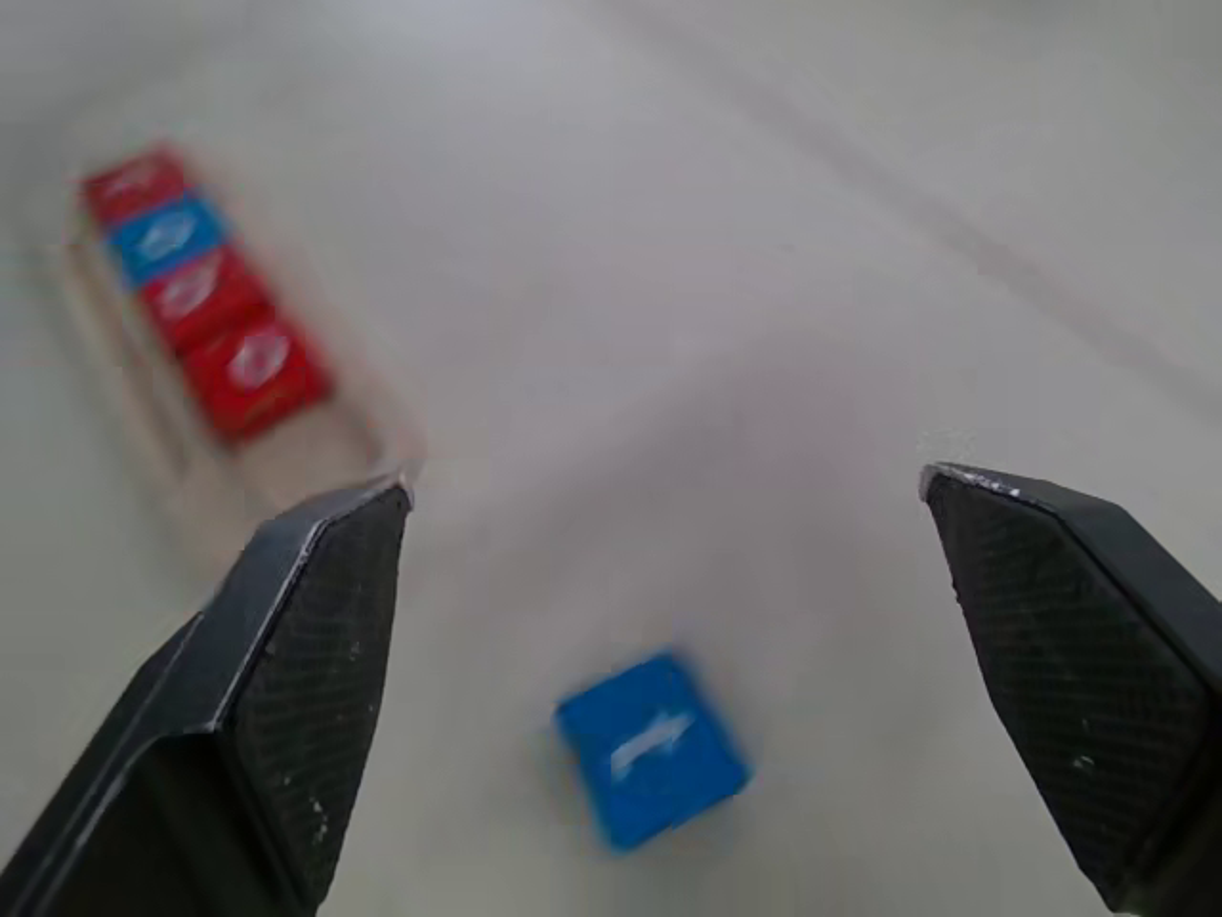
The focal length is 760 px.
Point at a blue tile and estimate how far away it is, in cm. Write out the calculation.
Pixel: (659, 759)
Endpoints: (613, 676), (685, 820)
Span in the image = √((685 − 613)² + (820 − 676)²) = 161 px
Actual span ≈ 3.0 cm
Distance from the camera = focal length × actual span / span in the image = 760 × 3.0 / 161 = 14.2 cm
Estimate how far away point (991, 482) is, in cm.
8.7
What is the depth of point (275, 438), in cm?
20.5
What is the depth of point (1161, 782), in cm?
6.1
